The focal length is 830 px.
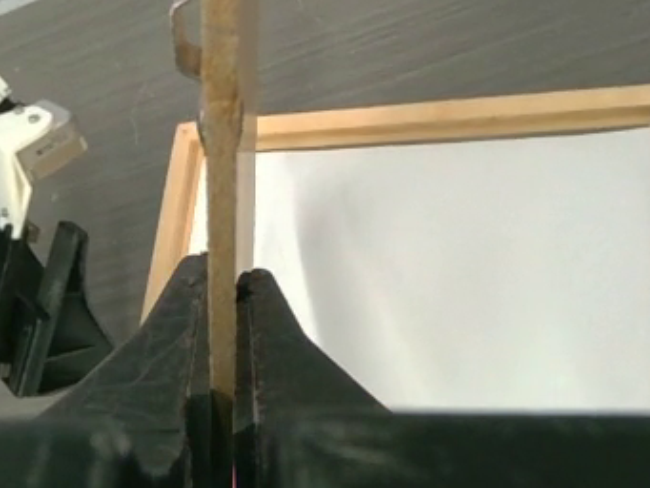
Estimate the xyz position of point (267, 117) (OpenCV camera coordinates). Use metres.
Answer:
(-0.042, -0.092, 0.589)

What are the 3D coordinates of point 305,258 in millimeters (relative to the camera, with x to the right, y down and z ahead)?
(-14, 9, 549)

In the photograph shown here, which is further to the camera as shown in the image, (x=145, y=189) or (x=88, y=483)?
(x=145, y=189)

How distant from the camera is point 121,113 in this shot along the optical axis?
2.113ft

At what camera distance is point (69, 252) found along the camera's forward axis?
0.44 metres

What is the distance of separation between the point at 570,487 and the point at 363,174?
1.718 feet

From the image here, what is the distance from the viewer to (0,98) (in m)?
0.46

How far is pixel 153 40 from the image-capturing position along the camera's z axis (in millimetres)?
659

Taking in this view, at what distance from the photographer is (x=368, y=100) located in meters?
0.57

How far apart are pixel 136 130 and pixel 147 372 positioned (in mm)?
563

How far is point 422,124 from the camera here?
1.777 ft

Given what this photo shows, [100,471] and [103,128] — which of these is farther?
[103,128]

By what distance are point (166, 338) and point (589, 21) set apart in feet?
1.63

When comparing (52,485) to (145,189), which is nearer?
(52,485)

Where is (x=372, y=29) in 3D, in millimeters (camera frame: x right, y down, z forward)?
(33, -155, 589)

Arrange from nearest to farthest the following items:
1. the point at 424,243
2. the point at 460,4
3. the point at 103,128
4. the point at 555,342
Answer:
1. the point at 555,342
2. the point at 424,243
3. the point at 460,4
4. the point at 103,128

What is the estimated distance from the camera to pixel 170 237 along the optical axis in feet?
1.87

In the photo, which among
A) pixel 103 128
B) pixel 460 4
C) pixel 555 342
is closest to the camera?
pixel 555 342

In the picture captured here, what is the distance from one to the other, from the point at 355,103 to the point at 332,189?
2.56 inches

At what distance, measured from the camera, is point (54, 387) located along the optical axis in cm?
46.9

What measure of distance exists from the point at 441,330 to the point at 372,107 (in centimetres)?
16.0

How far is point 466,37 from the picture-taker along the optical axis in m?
0.56

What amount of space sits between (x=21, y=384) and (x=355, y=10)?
34.8cm
